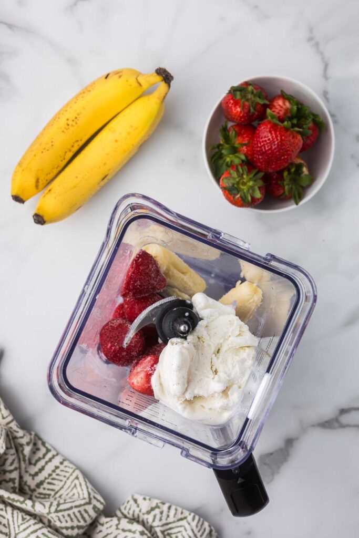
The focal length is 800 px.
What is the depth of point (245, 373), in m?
0.659
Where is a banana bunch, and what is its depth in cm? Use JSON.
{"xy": [89, 142], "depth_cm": 80.5}
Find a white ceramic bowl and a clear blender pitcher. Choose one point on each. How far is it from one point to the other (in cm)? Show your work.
White ceramic bowl: at (310, 155), depth ≈ 77.1 cm
Clear blender pitcher: at (220, 276), depth ≈ 71.3 cm
Gap in the image plane ≈ 14.7 cm
Depth gap = 77.1 - 71.3 = 5.8 cm
Total distance = sqrt(gap in the image plane^2 + depth gap^2) = sqrt(14.7^2 + 5.8^2) = 15.8 cm
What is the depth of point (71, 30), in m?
0.797
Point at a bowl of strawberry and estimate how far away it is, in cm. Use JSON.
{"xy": [268, 144], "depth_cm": 71.1}
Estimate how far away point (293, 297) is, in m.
0.690
